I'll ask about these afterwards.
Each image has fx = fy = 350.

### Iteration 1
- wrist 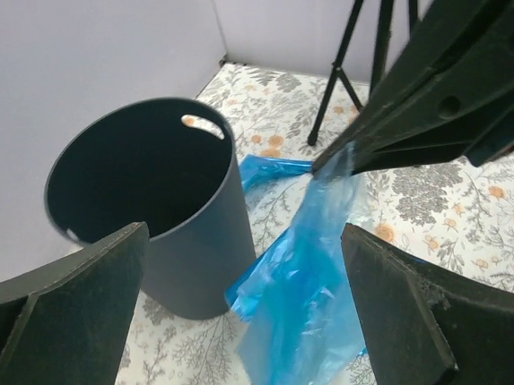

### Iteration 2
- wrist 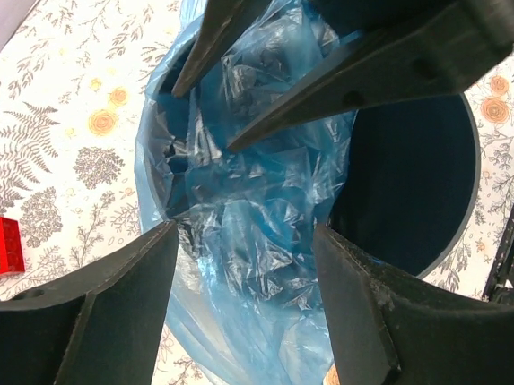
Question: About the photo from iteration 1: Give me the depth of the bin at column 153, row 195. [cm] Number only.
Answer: 48.7

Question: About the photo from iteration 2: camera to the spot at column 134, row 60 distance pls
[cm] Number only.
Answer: 47.4

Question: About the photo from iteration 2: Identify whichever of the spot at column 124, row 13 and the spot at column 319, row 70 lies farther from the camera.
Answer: spot at column 124, row 13

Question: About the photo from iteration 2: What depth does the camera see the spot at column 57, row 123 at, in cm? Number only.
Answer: 44.8

